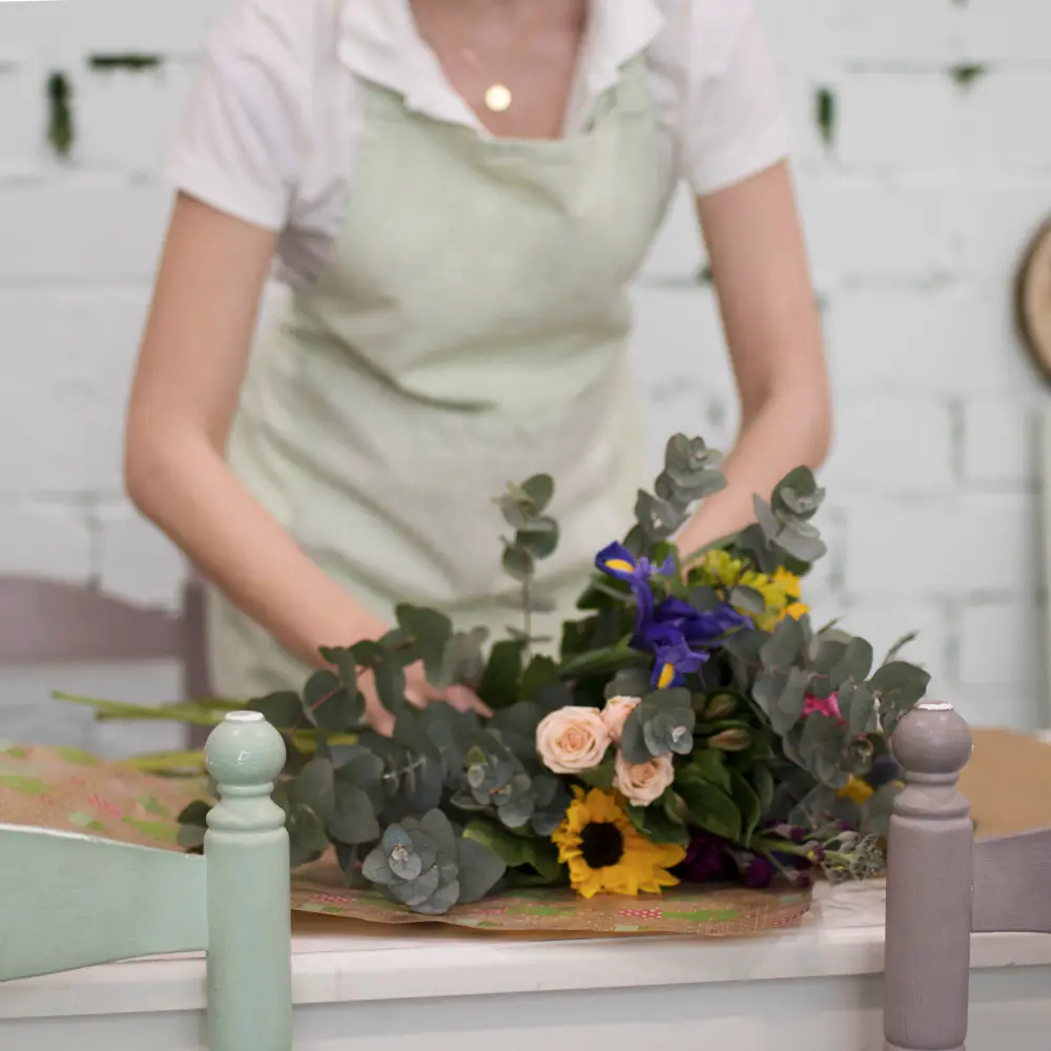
Compute the depth of the sunflower in camera coordinates. Answer in centimeters.
The depth is 151 cm.

If I'm looking through this camera, how far away is the bouquet of flowers (centimeters)?
The depth is 148 cm.

Find the depth of the spot at pixel (329, 16). Answer in centimeters.
Maybe 193 cm.

What distance is the spot at pixel (1017, 859) from the camera at (centimeters)?
It's roughly 143 cm from the lens.

What is the distance between the sunflower at (611, 849) and the bouquet of flowers at (606, 725), measured point to point (centimeters)?
Close to 9 cm.

Estimate how far from the lens the spot at pixel (273, 159) is. Answer in centimeters.
Roughly 192 cm.

How distant is the spot at pixel (329, 16) from the spot at pixel (1017, 859) (centimeters)?
Just about 93 cm.

